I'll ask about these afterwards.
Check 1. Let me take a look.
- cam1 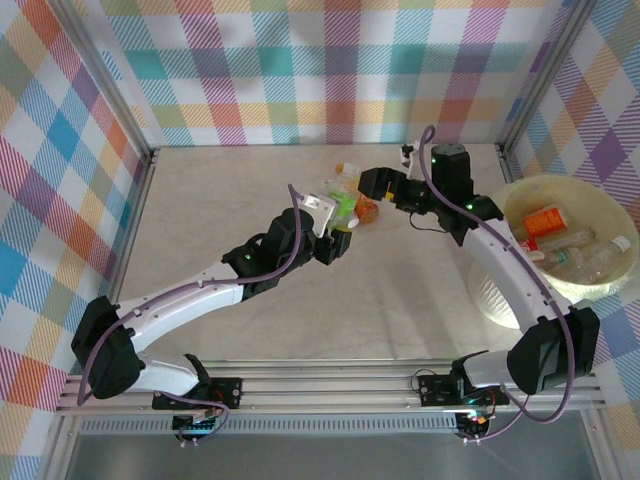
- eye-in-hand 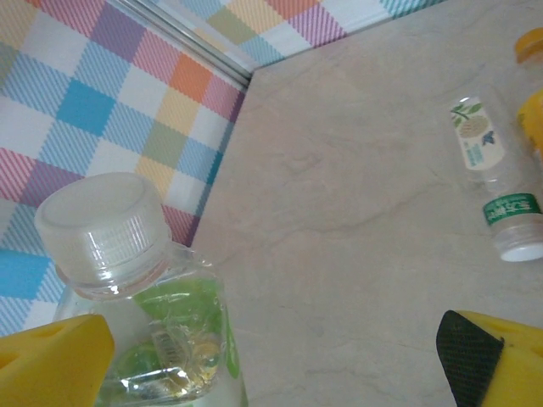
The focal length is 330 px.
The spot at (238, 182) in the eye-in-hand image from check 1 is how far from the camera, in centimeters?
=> 70.0 centimetres
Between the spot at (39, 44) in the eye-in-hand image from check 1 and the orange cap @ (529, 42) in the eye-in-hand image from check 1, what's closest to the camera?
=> the orange cap @ (529, 42) in the eye-in-hand image from check 1
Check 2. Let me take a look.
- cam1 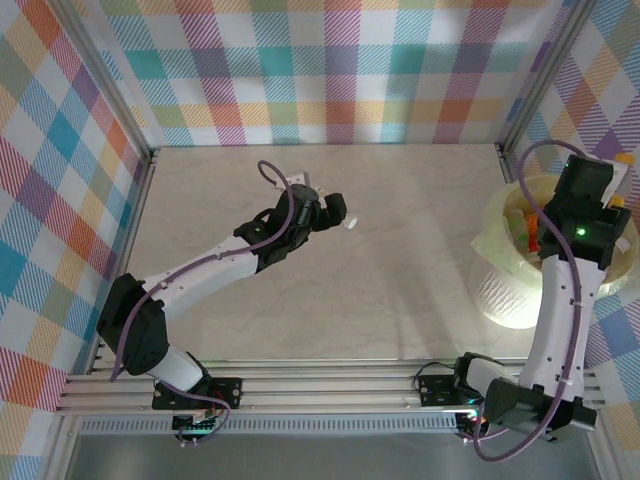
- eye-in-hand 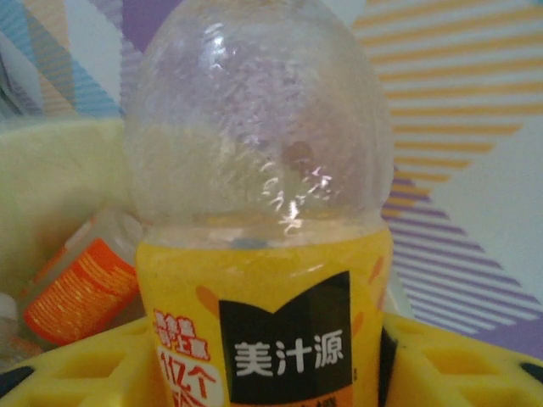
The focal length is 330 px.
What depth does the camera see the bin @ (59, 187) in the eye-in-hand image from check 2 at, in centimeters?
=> 19.3 centimetres
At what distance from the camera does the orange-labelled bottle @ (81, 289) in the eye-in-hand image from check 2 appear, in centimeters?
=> 20.2 centimetres
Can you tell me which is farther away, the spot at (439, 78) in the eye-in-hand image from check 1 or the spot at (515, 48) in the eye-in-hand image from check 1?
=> the spot at (439, 78) in the eye-in-hand image from check 1
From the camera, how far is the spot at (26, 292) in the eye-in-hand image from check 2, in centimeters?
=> 21.3 centimetres
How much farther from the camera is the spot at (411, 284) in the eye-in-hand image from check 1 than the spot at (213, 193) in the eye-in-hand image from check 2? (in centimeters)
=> 29.6 centimetres
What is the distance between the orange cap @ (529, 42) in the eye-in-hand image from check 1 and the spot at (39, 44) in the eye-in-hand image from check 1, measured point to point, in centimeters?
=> 74.7 centimetres
